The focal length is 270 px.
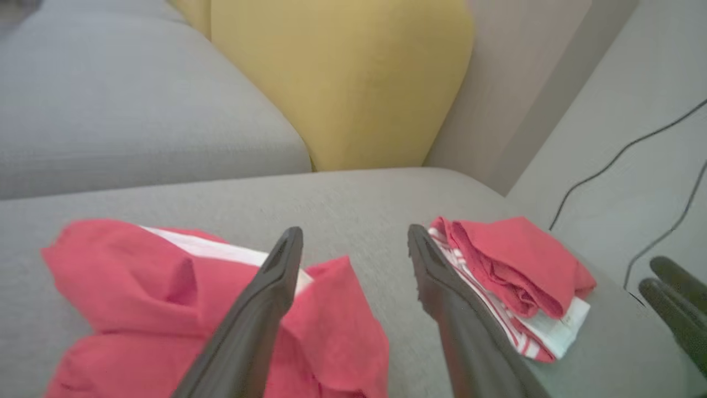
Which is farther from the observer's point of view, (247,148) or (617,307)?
(247,148)

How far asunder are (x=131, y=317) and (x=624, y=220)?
913 millimetres

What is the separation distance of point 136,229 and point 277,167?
379mm

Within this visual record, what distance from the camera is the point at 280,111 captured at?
0.717m

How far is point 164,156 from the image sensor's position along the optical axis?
1.333 ft

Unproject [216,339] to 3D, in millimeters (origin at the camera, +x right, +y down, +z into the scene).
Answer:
(-32, 30, 62)

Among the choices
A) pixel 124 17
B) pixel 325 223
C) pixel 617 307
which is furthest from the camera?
pixel 124 17

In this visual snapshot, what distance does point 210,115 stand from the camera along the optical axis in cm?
48.7

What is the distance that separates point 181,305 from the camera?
11.7cm

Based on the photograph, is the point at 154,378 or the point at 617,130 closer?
the point at 154,378

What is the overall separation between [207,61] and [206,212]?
68.7cm

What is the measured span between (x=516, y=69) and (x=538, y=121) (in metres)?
0.139

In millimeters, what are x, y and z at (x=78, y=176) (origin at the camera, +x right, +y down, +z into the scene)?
(-372, -47, 347)

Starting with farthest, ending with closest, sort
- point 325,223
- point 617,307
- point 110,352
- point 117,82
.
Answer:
point 117,82
point 617,307
point 325,223
point 110,352

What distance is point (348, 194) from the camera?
0.371m

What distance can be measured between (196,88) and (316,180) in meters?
0.374

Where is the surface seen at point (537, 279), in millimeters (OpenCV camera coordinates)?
(179, 67, 259)

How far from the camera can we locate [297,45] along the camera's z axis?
0.617m

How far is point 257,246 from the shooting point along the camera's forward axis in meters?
0.246

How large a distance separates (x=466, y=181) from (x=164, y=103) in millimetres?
595

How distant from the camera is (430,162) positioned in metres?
0.762

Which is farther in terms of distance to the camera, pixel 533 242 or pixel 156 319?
pixel 533 242

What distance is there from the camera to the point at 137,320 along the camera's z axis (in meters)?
0.118
